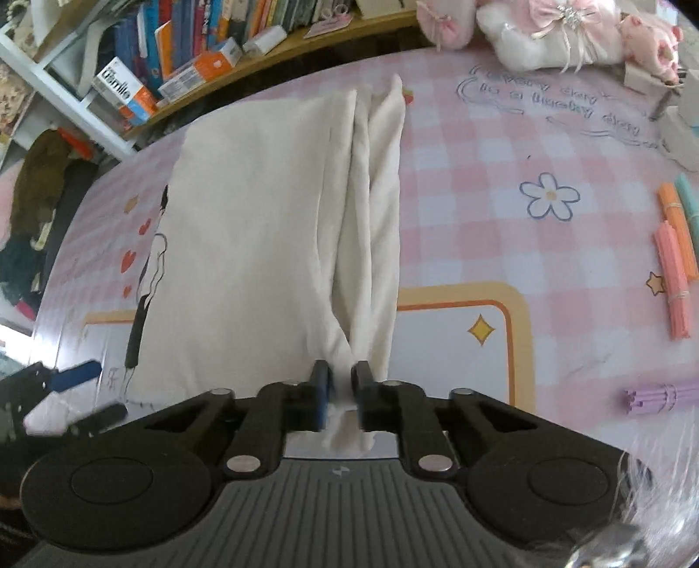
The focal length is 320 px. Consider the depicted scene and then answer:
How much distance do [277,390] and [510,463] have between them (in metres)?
0.07

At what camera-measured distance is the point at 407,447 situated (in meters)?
0.06

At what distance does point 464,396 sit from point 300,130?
237mm

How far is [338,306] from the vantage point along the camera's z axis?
0.17 metres

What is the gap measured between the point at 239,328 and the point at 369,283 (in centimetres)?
8.8

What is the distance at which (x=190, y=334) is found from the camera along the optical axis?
212mm

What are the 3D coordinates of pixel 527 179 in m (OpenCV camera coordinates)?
(0.134, -0.078, 0.191)

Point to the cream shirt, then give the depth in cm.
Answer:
(262, 227), 22.2 cm

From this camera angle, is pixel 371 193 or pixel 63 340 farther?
pixel 63 340

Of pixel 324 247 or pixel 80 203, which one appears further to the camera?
pixel 80 203

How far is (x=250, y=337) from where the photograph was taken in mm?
192

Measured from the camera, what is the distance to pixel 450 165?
0.725 feet

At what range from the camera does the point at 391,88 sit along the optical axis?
25.4cm

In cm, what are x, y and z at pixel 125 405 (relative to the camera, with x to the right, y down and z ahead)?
(-19.8, 10.8, 24.4)

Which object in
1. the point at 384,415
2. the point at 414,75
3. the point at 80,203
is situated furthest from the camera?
the point at 80,203

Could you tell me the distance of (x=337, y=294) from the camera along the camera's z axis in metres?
0.18

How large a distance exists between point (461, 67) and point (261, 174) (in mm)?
237

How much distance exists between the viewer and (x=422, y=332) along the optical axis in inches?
7.21
